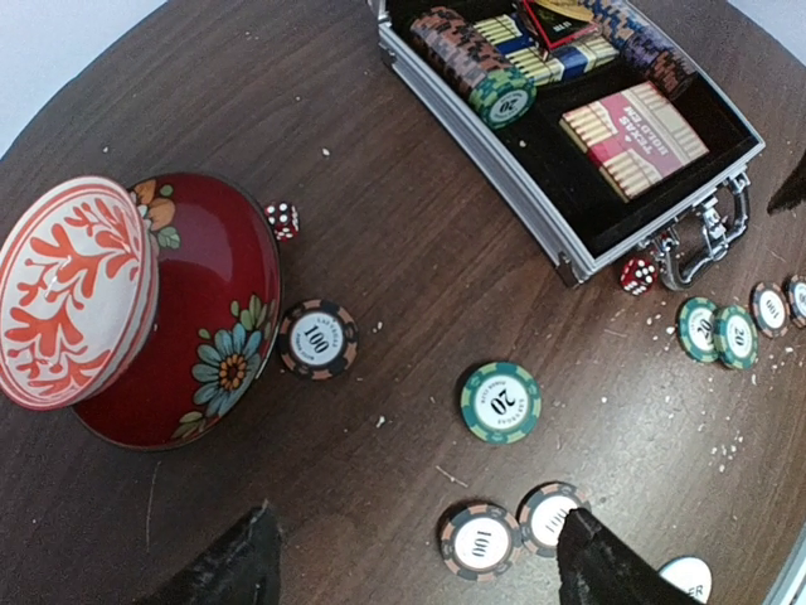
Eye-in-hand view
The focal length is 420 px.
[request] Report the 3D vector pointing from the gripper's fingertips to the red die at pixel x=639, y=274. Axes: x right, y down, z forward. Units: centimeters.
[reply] [12.1, -7.5, 11.5]
